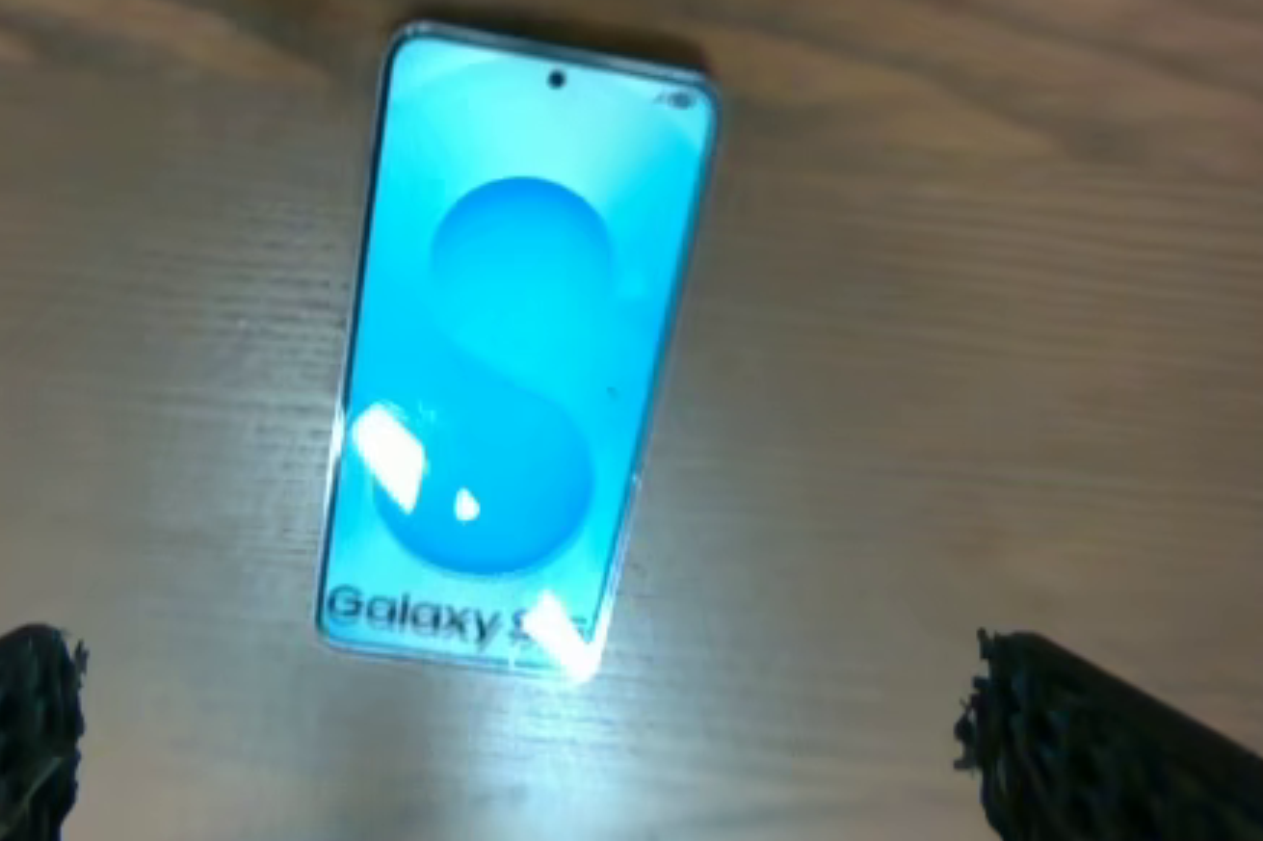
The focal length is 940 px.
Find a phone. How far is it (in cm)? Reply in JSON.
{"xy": [544, 140], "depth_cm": 19.2}
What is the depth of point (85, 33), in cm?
18.8
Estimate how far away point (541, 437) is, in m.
0.212
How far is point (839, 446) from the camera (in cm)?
22.9
